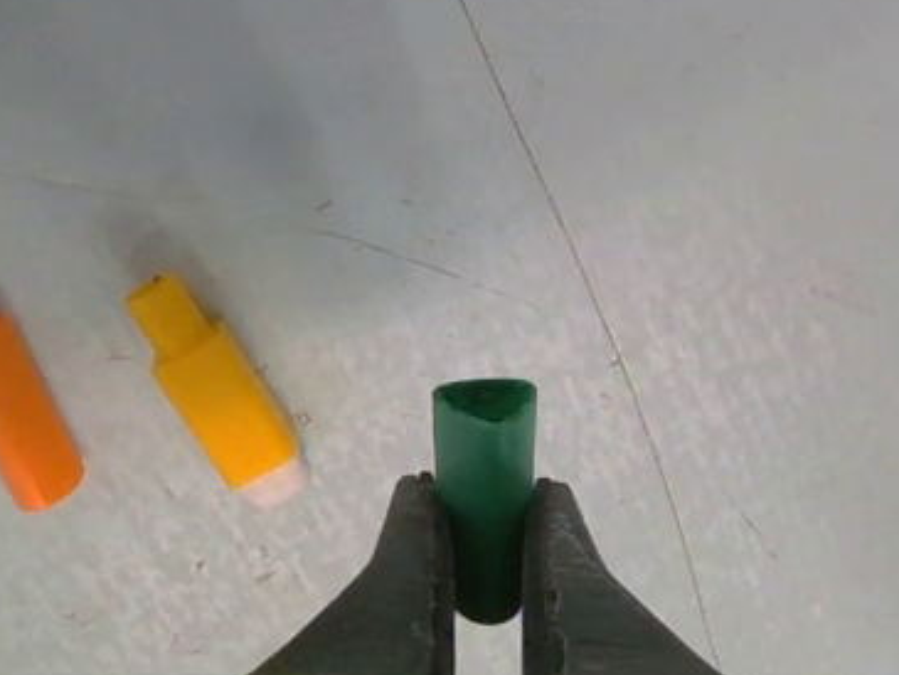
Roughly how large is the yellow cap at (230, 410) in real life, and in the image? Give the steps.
True span ≈ 4.1 cm
Opposite edges: (146, 284), (287, 495)
Span in the image = √((287 - 146)² + (495 - 284)²) = 254 px
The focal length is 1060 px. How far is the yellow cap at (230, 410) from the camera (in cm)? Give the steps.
Depth = focal length · true span / span in the image = 1060 · 4.1 / 254 = 17.1 cm
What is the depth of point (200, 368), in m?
0.164
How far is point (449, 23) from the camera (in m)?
0.161
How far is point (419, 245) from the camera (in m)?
0.174
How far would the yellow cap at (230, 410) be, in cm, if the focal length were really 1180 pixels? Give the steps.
Depth = focal length · true span / span in the image = 1180 · 4.1 / 254 = 19.0 cm
